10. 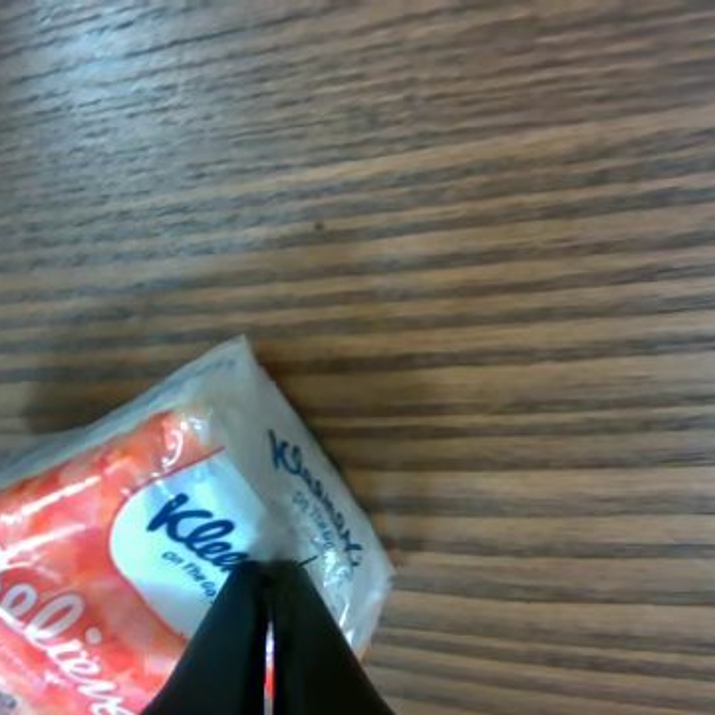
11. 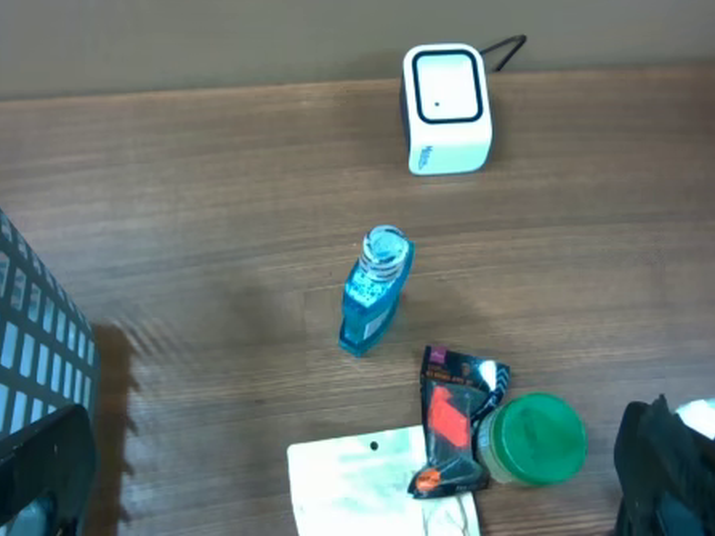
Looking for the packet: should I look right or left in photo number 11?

right

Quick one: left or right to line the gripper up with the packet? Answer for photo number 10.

left

